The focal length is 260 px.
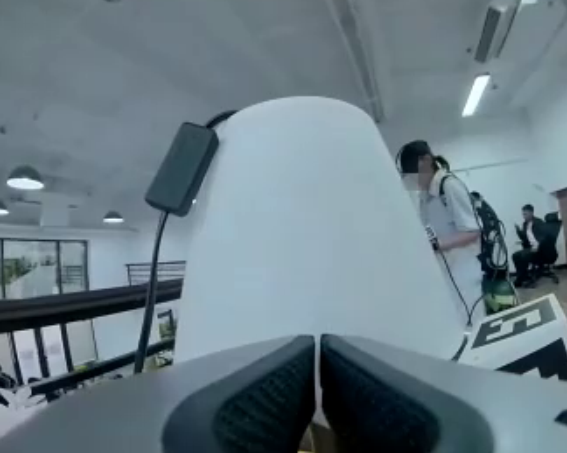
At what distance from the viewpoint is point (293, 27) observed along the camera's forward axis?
2.841 metres

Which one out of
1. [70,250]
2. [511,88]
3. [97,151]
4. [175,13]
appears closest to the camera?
[175,13]

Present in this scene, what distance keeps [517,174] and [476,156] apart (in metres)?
0.919

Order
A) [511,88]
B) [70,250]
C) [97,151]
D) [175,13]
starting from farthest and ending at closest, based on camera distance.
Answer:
[70,250] > [97,151] > [511,88] > [175,13]

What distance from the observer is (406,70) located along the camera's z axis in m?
3.575

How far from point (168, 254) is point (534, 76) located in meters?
8.845

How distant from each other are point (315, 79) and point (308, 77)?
5.16 inches

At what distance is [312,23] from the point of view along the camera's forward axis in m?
2.774

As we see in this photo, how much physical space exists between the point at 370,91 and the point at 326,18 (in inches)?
69.40

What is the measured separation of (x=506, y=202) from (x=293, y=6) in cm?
513.0

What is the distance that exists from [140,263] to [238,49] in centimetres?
627.7

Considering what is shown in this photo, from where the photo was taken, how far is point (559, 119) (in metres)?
2.850

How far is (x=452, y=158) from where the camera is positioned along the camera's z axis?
470.8cm

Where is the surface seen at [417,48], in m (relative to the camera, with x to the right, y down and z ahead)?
(1.859, -2.555, 3.010)

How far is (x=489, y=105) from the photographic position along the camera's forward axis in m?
4.028

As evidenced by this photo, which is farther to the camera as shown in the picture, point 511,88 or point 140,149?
point 140,149

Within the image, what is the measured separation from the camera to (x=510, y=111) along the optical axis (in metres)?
4.049

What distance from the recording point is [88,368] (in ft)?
2.328

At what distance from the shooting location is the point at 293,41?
3.107 m

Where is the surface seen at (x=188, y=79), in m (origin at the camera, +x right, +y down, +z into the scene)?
(-1.547, -2.280, 3.767)

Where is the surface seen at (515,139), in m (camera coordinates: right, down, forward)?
(4.732, -1.772, 4.077)

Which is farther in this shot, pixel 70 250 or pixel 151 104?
pixel 70 250

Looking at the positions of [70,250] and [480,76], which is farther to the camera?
[70,250]
